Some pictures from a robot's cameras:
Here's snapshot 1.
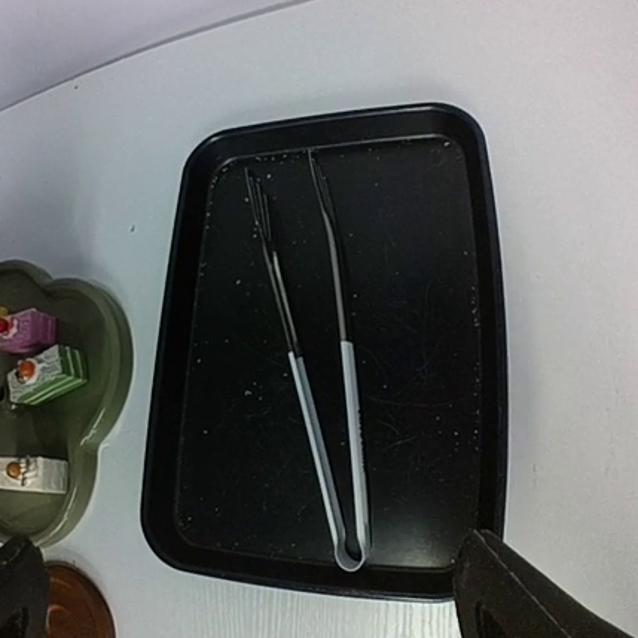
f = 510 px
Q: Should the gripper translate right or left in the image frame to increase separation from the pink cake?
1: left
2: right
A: 2
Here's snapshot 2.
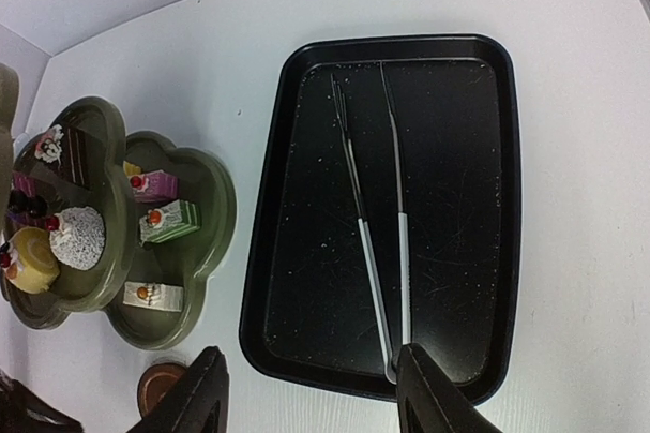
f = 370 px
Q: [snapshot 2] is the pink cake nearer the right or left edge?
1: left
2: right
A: 1
